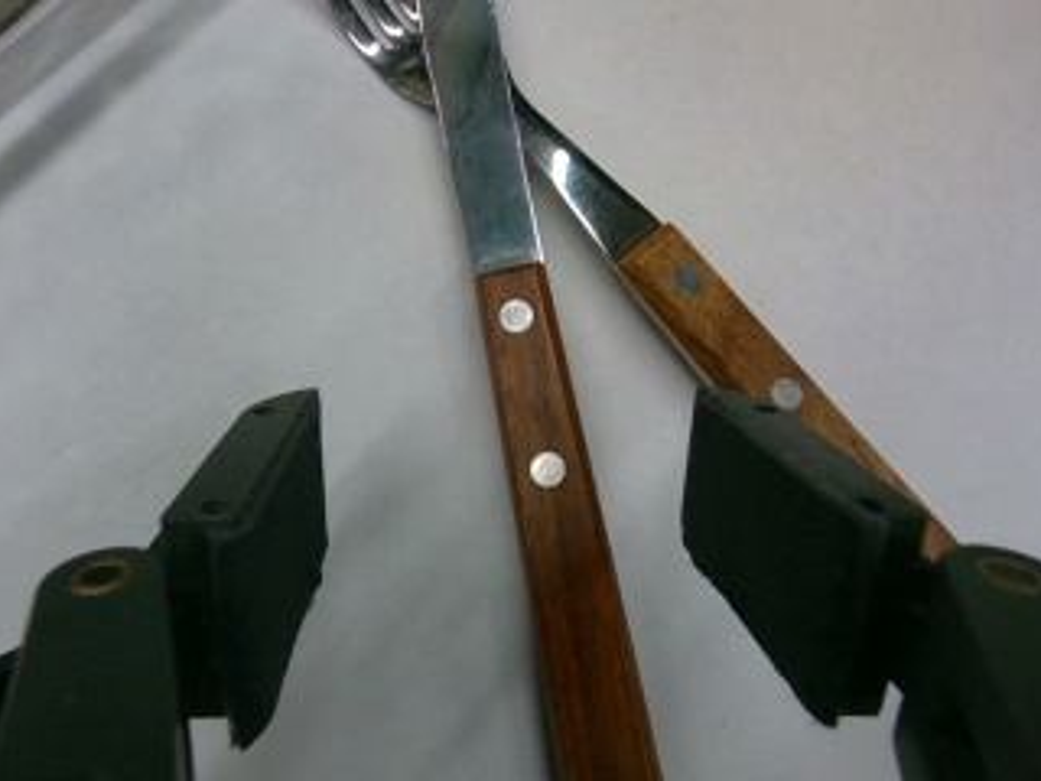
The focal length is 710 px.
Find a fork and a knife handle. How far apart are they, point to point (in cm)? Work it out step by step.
Fork: at (733, 353), depth ≈ 12.5 cm
Knife handle: at (600, 720), depth ≈ 11.3 cm
Difference across the image ≈ 6.5 cm
Depth difference = 12.5 - 11.3 = 1.2 cm
Distance = sqrt(difference across the image^2 + depth difference^2) = sqrt(6.5^2 + 1.2^2) = 6.6 cm
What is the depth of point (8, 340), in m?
0.13
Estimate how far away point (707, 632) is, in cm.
12.6
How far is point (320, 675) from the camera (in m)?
0.12
